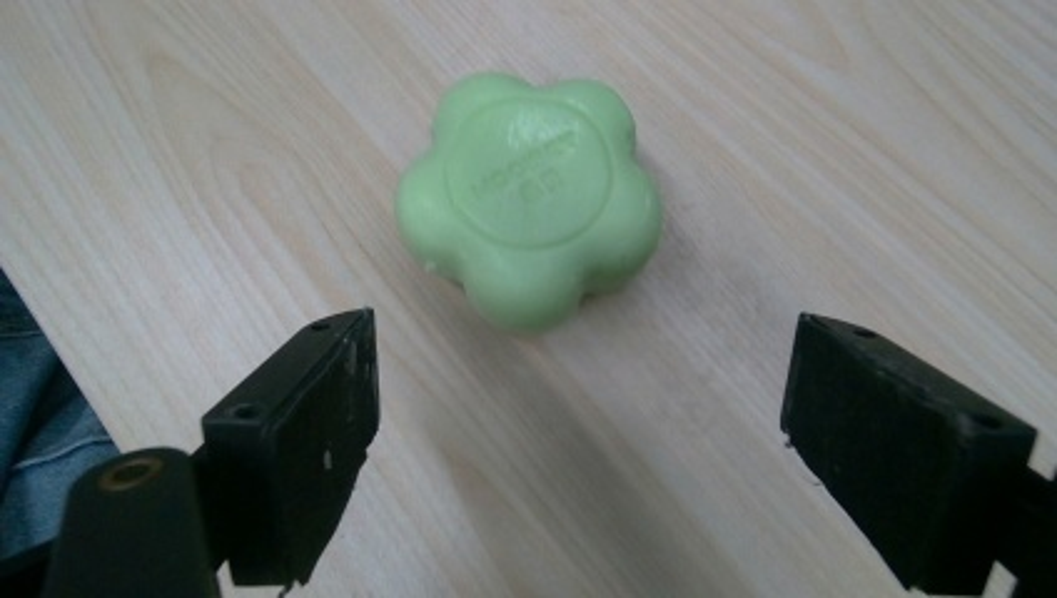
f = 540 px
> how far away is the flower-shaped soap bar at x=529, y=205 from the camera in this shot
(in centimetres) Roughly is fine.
approximately 12 centimetres
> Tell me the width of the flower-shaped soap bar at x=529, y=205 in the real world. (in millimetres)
approximately 63 millimetres
